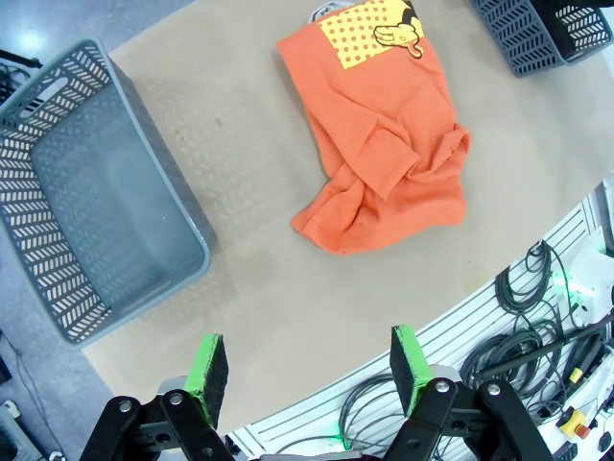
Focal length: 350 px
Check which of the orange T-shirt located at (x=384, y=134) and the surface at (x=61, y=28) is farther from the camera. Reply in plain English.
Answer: The surface at (x=61, y=28).
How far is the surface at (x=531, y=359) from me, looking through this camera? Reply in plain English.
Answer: Close to 65.7 cm.
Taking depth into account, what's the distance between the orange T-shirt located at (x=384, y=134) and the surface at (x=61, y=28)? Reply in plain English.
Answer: 164.8 cm
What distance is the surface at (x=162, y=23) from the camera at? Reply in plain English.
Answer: I'd say 41.1 cm.
